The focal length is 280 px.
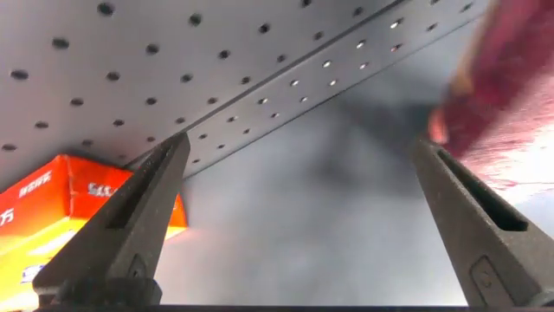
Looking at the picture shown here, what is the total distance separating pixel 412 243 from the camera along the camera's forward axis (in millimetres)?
178

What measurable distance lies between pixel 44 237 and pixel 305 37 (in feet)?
0.572

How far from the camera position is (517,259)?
0.070 metres

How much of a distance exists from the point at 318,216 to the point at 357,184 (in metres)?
0.035

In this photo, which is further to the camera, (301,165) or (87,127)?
(301,165)

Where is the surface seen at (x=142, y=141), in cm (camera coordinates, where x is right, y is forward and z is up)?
(-8.7, 18.5, 1.2)

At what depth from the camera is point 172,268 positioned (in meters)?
0.229

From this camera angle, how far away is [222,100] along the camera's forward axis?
17.9 centimetres

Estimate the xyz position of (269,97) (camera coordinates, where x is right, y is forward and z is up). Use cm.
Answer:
(-0.5, 19.4, 4.2)

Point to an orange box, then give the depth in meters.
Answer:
(52, 208), 0.145 meters

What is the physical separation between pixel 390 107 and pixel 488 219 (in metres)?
0.142

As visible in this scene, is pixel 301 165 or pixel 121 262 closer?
pixel 121 262

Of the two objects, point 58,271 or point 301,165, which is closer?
point 58,271

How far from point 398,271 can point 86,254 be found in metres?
0.167

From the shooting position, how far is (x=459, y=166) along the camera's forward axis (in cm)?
9.7

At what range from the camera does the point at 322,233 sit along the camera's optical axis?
0.198m

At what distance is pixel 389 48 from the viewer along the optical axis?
194mm

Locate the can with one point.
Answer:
(511,95)

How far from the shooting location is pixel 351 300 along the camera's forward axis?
0.584ft
